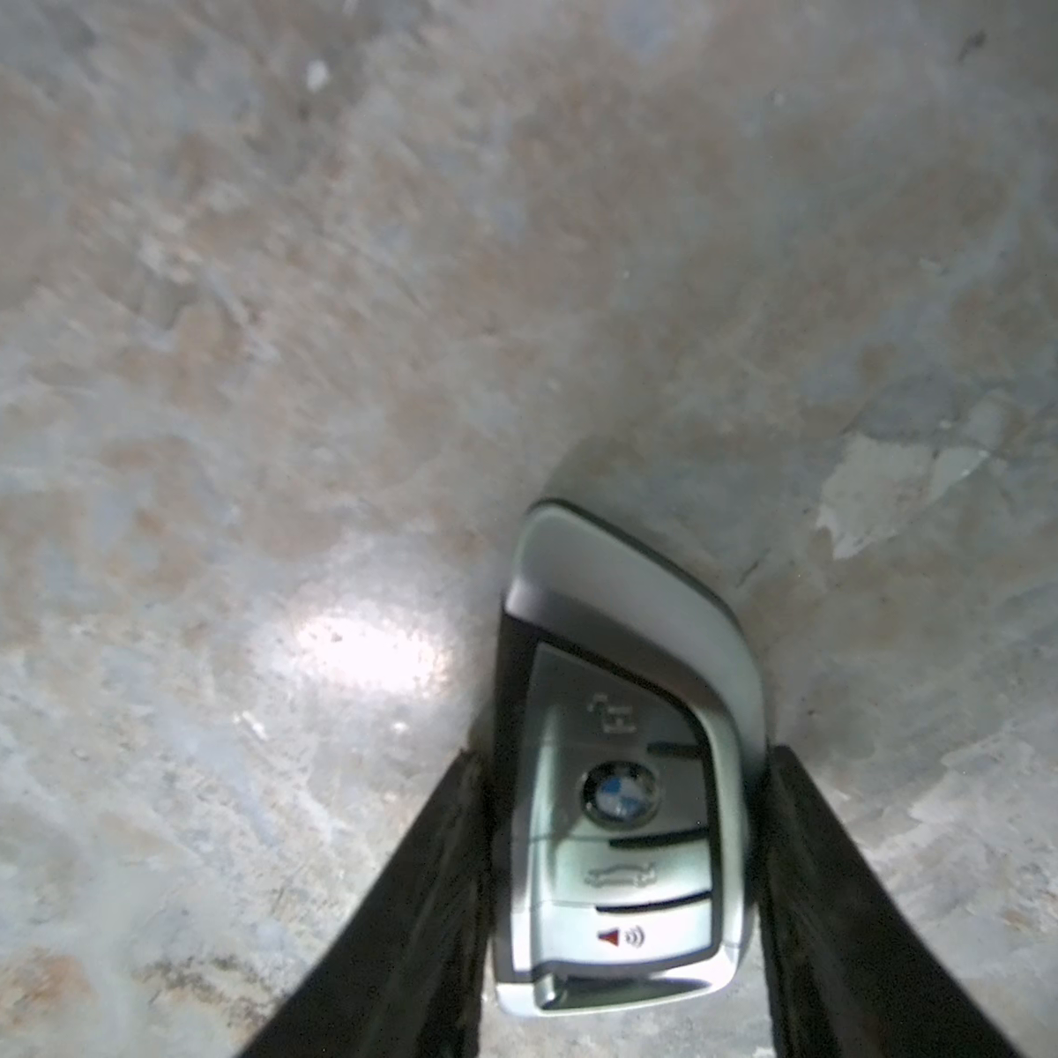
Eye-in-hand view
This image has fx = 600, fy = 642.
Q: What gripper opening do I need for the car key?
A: Roughly 39 millimeters.
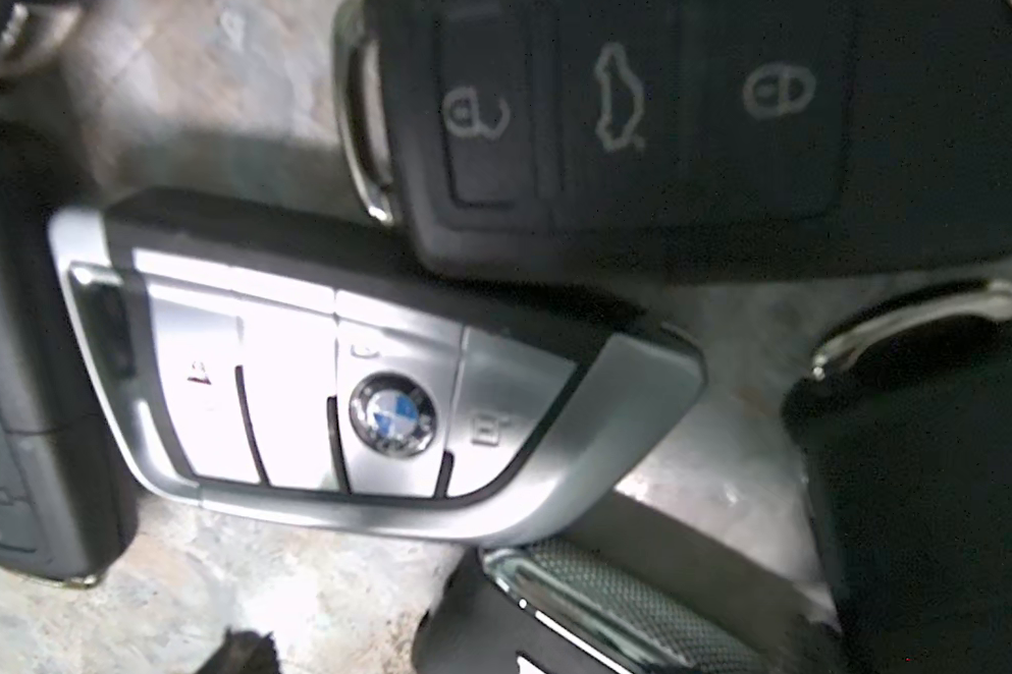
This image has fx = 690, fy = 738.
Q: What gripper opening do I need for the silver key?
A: Roughly 37 millimeters.
